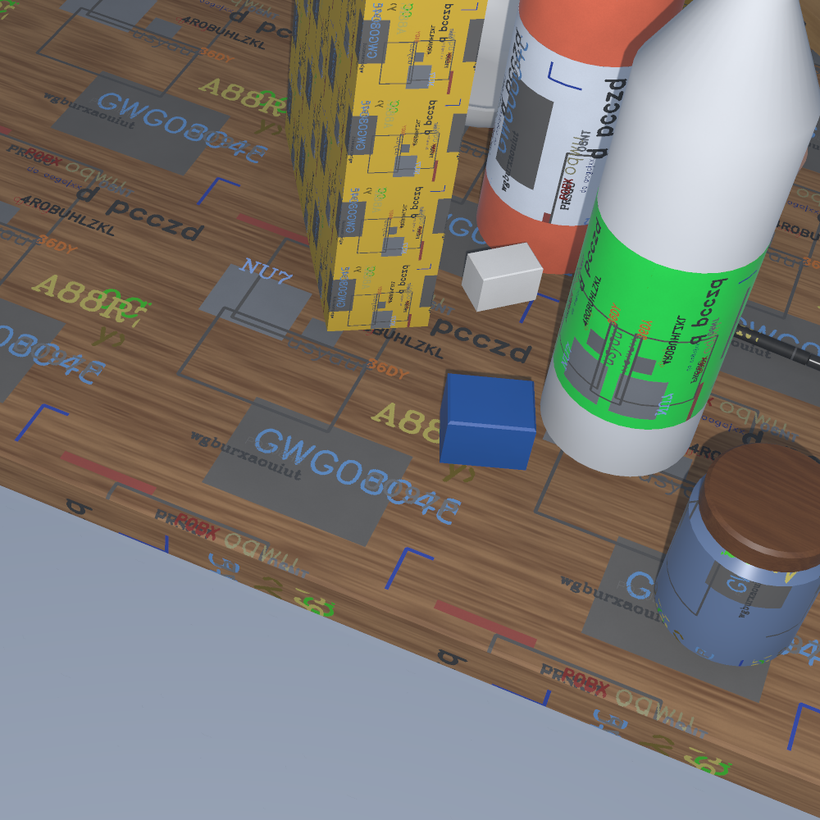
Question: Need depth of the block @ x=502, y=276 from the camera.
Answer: About 36.4 inches from the camera.

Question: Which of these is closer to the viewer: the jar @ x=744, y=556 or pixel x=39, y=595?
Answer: The jar @ x=744, y=556 is closer.

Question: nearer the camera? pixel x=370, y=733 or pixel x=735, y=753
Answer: Looks like pixel x=735, y=753.

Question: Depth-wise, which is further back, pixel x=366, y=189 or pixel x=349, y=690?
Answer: The more distant is pixel x=349, y=690.

